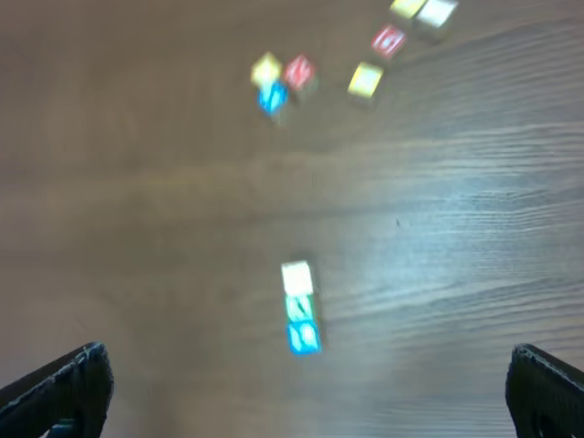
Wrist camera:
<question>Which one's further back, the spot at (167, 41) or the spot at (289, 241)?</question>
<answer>the spot at (167, 41)</answer>
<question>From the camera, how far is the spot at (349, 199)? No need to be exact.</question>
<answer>about 473 mm</answer>
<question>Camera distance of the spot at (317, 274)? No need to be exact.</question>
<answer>about 469 mm</answer>
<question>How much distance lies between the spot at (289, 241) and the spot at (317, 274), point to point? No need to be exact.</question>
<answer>about 51 mm</answer>
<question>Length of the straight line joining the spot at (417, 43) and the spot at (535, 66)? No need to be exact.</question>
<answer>about 132 mm</answer>
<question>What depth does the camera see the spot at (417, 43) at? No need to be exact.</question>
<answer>about 480 mm</answer>
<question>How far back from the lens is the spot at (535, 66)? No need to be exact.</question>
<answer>about 435 mm</answer>
